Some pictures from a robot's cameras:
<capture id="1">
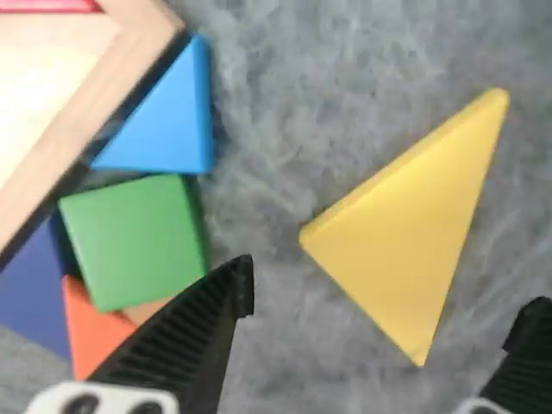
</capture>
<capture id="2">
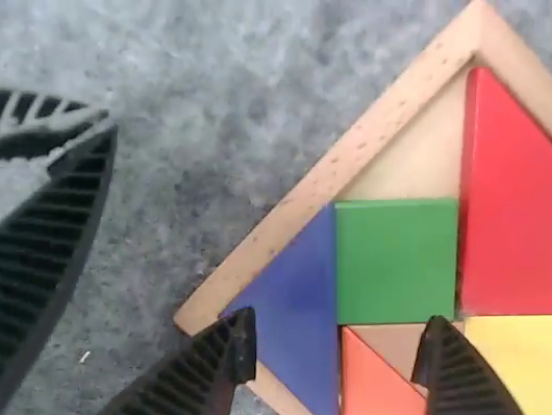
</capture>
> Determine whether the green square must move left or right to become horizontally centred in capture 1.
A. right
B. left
A
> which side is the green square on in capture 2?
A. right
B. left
A
